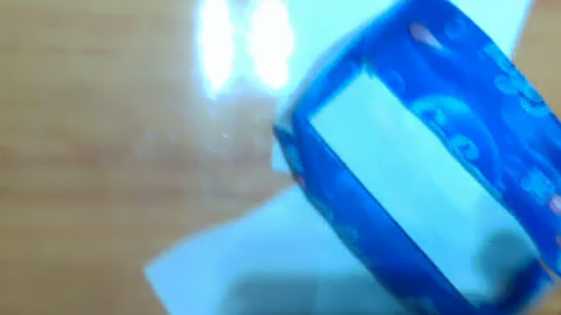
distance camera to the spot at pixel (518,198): 34.3 cm
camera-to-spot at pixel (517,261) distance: 33.7 cm
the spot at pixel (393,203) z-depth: 33.7 cm
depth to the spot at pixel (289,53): 37.9 cm
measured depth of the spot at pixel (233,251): 37.6 cm
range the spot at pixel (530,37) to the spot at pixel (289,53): 12.7 cm
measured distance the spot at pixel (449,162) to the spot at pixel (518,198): 3.8 cm
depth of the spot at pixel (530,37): 38.3 cm
